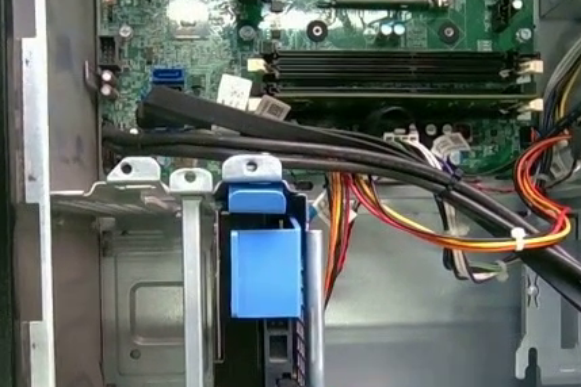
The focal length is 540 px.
breadth of the blue block near (264, 255) (millimeters):
20
